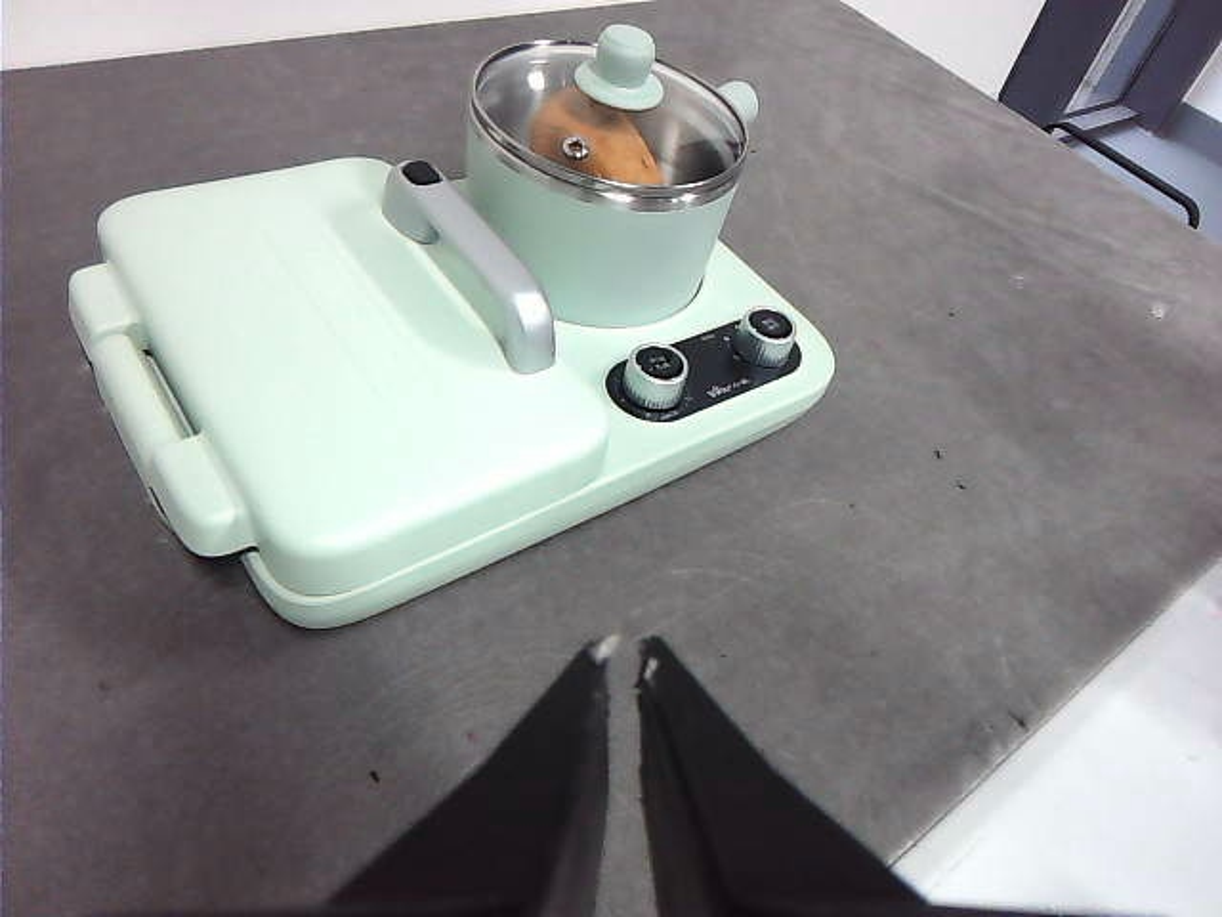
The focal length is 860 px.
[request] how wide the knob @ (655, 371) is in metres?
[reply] 0.03 m
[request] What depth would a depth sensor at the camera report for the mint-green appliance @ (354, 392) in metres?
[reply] 0.39 m
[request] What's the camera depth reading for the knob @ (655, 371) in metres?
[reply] 0.47 m
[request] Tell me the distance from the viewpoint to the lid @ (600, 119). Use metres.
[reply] 0.48 m
